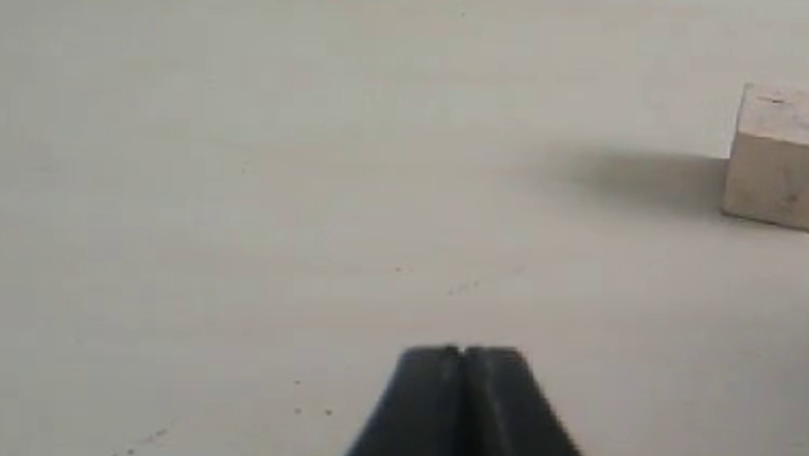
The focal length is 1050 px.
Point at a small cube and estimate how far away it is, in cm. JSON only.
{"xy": [786, 170], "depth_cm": 39.8}
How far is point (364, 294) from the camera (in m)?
0.377
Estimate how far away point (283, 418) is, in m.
0.332
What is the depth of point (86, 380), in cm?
34.4
